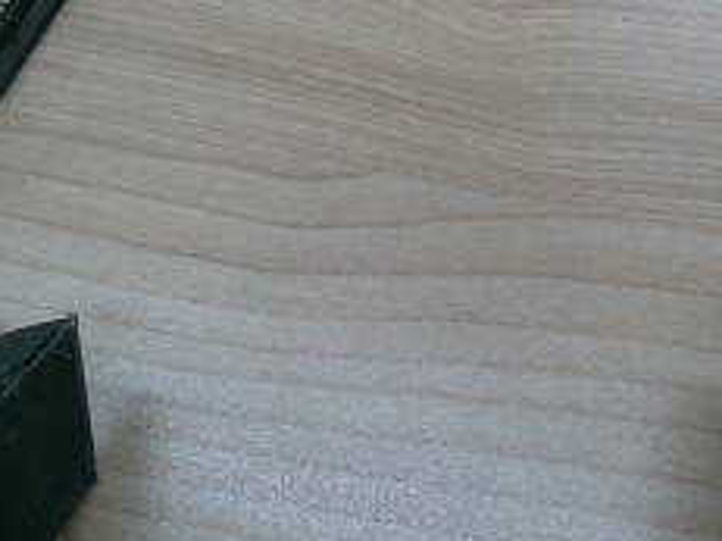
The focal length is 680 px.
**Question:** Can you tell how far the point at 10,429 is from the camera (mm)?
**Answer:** Approximately 66 mm.

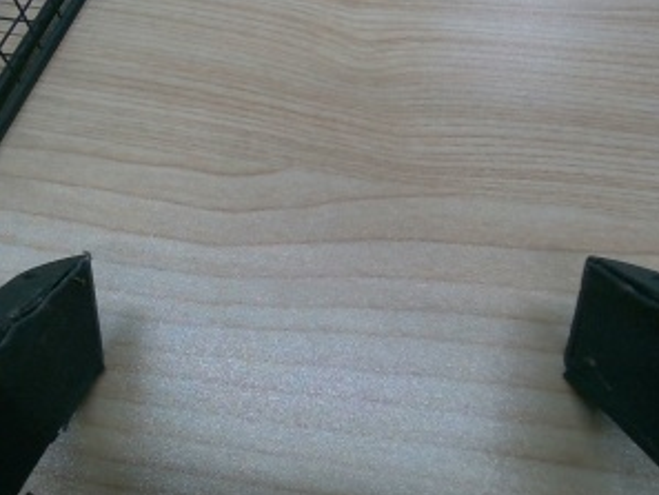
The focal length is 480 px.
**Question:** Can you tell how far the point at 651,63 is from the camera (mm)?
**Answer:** Approximately 139 mm.

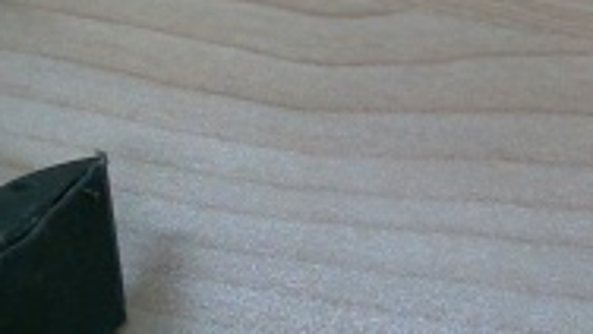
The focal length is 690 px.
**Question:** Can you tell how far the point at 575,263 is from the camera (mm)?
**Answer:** Approximately 95 mm.

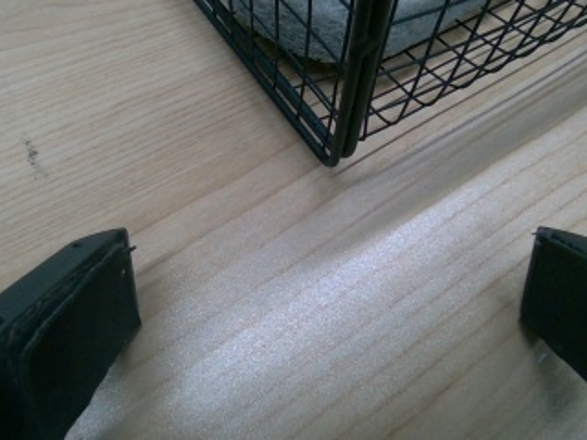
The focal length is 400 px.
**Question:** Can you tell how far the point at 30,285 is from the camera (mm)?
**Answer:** Approximately 61 mm.

